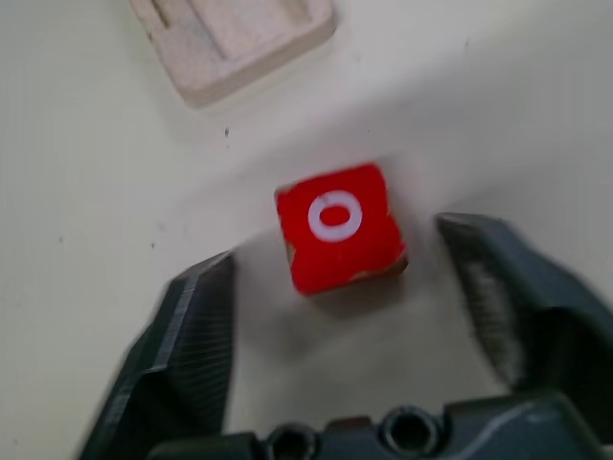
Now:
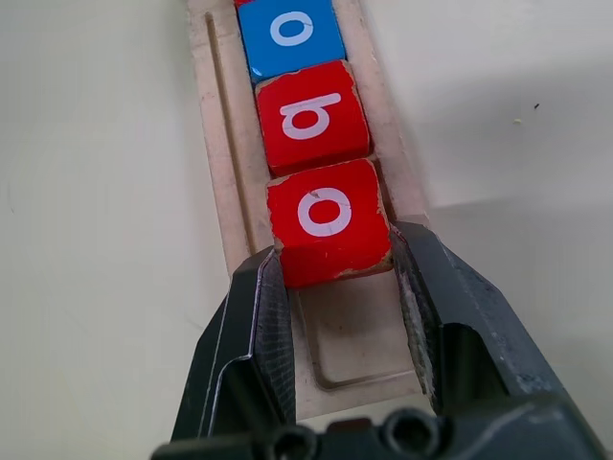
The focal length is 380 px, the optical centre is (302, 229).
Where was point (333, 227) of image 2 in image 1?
moved
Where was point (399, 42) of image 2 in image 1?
out of view
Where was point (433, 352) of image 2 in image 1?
on the gripper
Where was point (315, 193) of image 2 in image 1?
moved
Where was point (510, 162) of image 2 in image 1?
out of view
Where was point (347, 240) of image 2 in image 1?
moved
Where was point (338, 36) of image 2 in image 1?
out of view
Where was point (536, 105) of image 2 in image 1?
out of view
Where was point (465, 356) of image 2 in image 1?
on the gripper
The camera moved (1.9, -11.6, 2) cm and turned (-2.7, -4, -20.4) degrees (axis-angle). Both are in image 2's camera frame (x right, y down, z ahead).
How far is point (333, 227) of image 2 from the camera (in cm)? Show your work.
In image 1: it moved, so can't triangulate
Depth by eye ≈ 9.5 cm
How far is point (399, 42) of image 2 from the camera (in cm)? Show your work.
In image 1: out of view, so can't triangulate
Depth by eye ≈ 11.8 cm
